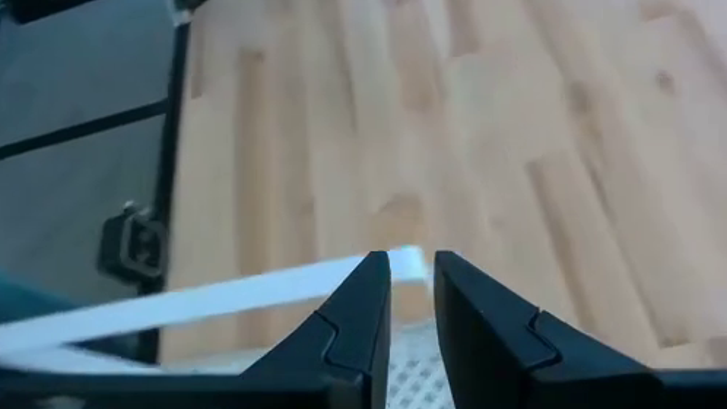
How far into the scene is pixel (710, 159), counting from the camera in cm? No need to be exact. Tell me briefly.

Estimated at 34 cm.

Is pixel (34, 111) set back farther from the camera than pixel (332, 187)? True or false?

True.

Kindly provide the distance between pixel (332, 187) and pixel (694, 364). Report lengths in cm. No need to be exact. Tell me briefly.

Around 29 cm, point to point.

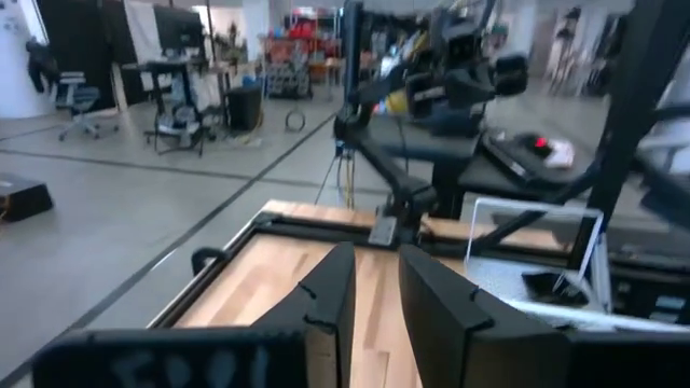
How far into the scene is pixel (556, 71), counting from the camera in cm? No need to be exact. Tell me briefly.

Estimated at 388 cm.

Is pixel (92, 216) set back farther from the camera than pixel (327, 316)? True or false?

True.

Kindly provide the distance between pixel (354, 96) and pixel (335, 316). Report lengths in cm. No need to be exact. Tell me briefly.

Around 76 cm, point to point.

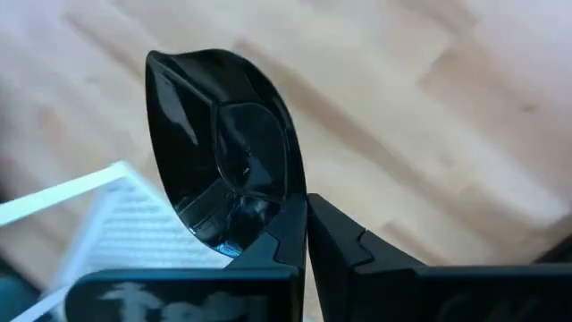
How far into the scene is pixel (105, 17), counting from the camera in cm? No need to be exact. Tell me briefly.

Estimated at 25 cm.

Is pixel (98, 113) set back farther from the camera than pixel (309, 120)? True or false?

True.

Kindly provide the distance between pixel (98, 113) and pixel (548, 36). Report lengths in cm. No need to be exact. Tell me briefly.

Around 36 cm, point to point.

